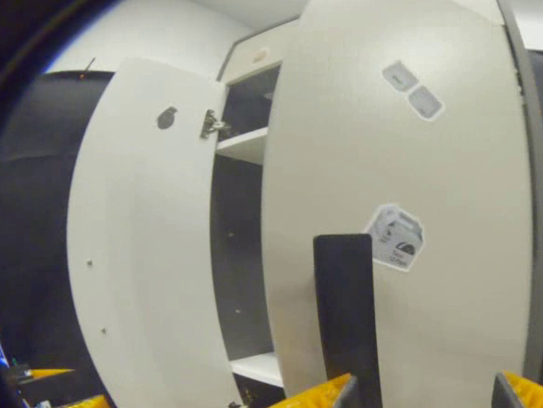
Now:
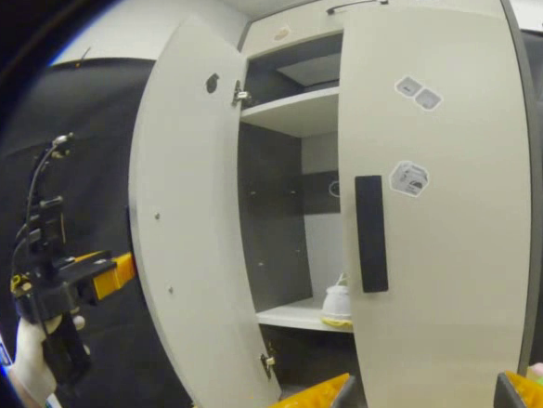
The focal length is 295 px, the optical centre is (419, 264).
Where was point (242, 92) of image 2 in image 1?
[219, 122]
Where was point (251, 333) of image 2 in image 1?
[222, 381]
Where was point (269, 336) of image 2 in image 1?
[246, 385]
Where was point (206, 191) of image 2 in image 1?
[170, 233]
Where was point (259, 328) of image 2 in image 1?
[233, 377]
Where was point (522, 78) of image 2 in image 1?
[522, 93]
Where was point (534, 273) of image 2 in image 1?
[532, 356]
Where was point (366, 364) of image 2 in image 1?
out of view
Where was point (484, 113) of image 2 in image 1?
[474, 146]
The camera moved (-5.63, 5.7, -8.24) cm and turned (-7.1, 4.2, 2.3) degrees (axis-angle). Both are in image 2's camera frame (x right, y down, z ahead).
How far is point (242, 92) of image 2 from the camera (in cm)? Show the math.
Same point in image 1: (219, 122)
Lens distortion: too large to triangulate
Estimated depth: about 39.1 cm
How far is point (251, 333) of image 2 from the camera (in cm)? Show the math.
Same point in image 1: (222, 381)
Lens distortion: too large to triangulate
Estimated depth: about 48.9 cm
